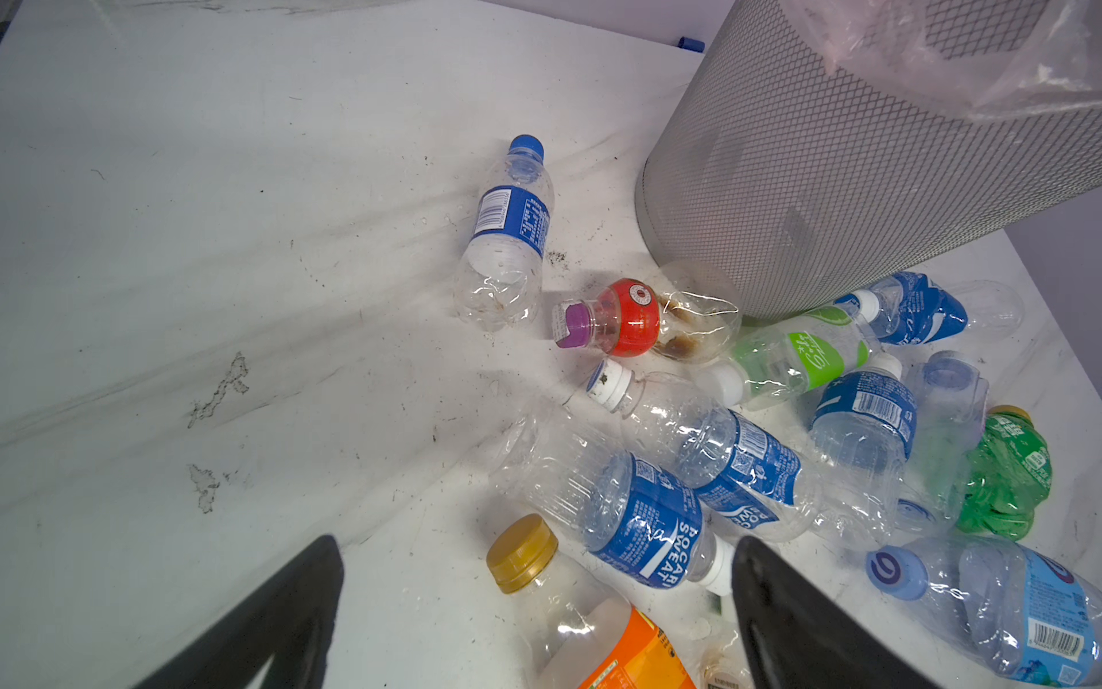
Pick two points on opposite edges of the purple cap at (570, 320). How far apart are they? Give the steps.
Physical size ≈ 3.1 cm
Endpoints: (570, 302), (572, 347)
Size in the image = √((572 − 570)² + (347 − 302)²) = 45 px
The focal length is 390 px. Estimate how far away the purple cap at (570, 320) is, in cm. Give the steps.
Distance from the camera = focal length × physical size ÷ size in the image = 390 × 3.1 ÷ 45 = 26.9 cm
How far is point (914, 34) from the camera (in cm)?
16.4
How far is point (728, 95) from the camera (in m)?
0.266
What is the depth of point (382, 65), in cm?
36.5
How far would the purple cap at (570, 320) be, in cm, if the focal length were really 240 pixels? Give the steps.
Distance from the camera = focal length × physical size ÷ size in the image = 240 × 3.1 ÷ 45 = 16.5 cm
